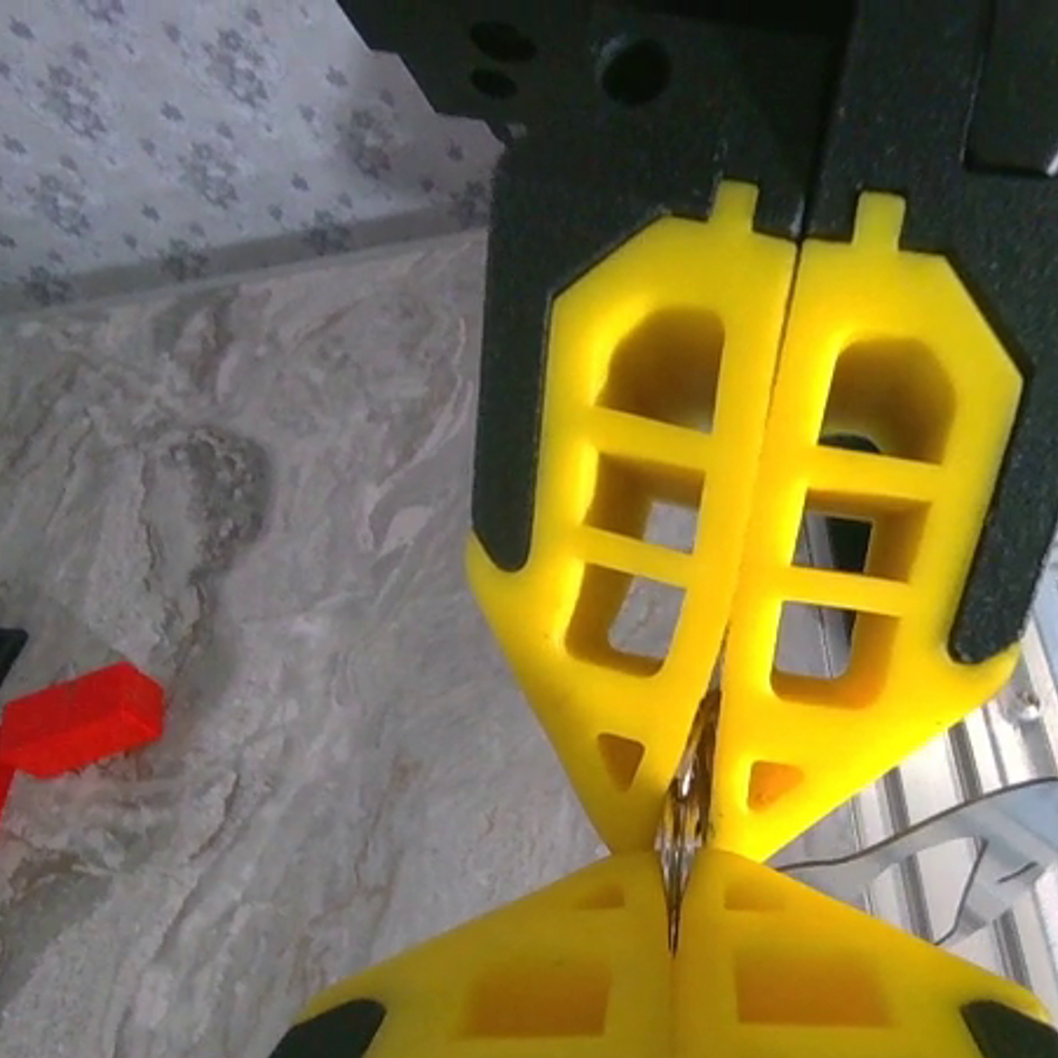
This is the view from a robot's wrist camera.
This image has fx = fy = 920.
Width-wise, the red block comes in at 39 mm.
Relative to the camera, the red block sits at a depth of 407 mm.
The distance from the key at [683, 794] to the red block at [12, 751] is 434 mm.
